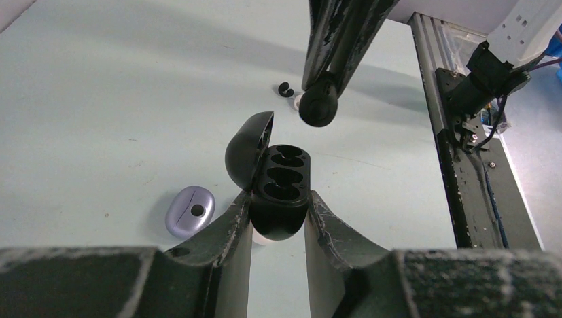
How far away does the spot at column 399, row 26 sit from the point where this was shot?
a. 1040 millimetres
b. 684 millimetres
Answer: b
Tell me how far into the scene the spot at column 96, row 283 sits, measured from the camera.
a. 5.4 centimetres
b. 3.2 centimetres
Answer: b
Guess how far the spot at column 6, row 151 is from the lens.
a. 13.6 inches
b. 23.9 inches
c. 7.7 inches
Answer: a
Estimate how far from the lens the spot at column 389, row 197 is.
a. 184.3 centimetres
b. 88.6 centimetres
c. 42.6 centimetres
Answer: c
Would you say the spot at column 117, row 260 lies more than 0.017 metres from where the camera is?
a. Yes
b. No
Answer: a
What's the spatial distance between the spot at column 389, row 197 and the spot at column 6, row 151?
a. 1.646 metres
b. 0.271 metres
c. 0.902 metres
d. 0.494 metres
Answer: d
